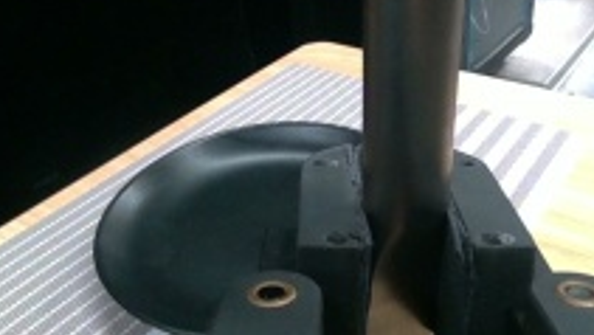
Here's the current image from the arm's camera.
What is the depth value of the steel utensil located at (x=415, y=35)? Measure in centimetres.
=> 6.9 cm.
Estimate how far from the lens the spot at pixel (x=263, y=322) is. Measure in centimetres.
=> 6.6 cm.
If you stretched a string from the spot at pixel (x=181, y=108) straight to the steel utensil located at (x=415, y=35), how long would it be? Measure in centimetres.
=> 145.6 cm.
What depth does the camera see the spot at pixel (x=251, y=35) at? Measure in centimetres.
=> 160.4 cm.
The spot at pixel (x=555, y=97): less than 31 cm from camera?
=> No.
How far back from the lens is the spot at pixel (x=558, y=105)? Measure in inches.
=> 20.1 in.
